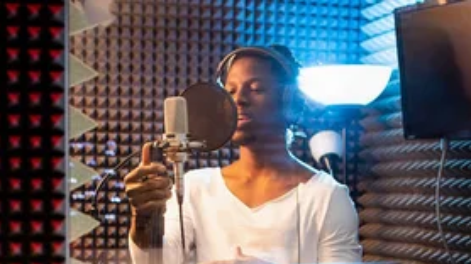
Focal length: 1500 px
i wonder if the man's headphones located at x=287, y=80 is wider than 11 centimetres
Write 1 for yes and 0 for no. 1
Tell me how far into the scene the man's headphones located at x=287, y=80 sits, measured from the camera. It's roughly 351.9 centimetres from the lens.
